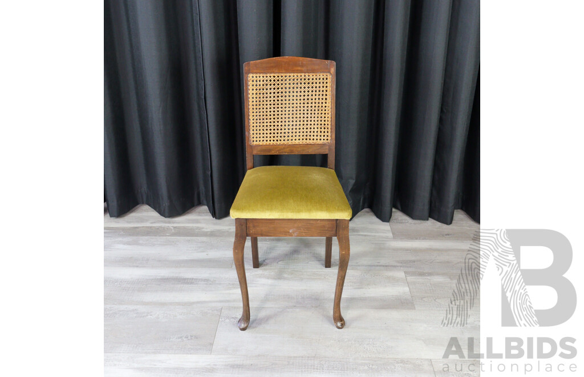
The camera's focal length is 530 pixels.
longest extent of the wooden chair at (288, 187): 1.05 metres
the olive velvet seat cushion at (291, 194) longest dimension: 0.37 metres
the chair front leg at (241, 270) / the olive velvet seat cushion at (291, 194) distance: 0.31 metres
